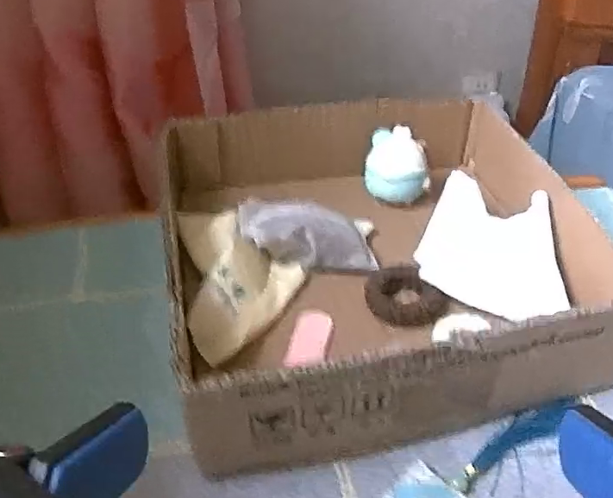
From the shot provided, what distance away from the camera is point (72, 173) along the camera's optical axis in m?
0.700

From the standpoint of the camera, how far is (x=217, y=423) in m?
0.279

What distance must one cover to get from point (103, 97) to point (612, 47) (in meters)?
0.905

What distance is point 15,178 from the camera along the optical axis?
0.682 m

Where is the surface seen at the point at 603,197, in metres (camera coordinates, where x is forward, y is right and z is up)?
(0.527, 0.263, 0.047)

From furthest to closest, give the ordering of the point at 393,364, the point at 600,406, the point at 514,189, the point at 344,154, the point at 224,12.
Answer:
the point at 224,12 > the point at 344,154 > the point at 514,189 > the point at 600,406 > the point at 393,364

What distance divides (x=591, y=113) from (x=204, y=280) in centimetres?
84.0

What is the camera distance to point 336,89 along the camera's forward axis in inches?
47.34

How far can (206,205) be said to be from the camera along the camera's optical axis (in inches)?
18.50

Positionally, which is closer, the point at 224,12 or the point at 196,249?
the point at 196,249

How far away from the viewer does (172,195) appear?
0.398 metres

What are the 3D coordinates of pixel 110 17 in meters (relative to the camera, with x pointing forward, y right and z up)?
(0.630, -0.210, 0.244)

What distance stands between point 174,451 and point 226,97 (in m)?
0.639

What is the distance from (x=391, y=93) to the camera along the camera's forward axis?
1.241 metres

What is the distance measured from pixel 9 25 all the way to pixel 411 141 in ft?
1.455

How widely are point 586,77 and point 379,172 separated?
2.494ft

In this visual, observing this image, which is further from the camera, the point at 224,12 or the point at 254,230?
the point at 224,12

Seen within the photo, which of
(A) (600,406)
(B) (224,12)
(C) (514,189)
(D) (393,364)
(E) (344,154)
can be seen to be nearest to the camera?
(D) (393,364)

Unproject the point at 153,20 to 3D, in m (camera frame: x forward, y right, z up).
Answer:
(0.659, -0.169, 0.249)

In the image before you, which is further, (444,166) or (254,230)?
(444,166)

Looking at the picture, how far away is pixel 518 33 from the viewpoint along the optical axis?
121.4 centimetres

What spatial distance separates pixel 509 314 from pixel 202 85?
0.486 metres

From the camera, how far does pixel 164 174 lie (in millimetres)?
394
